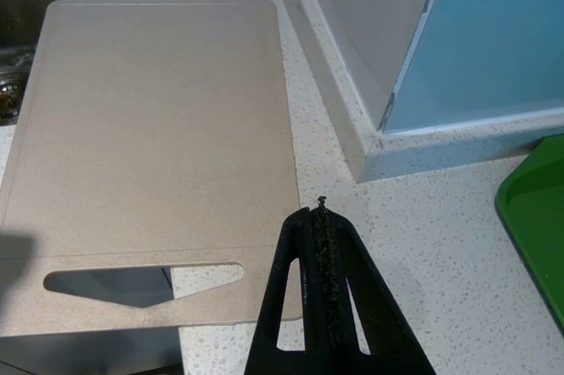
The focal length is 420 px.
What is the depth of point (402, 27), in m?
0.28
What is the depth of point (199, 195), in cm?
36.7
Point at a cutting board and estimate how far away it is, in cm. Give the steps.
Pixel: (150, 175)
Edge pixels: (5, 168), (294, 166)
Span in pixels = √((294 − 5)² + (168 − 166)²) = 289 px
Actual span ≈ 25.5 cm
Distance = focal length × actual span / span in pixels = 420 × 25.5 / 289 = 37.1 cm
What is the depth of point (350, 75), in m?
0.37
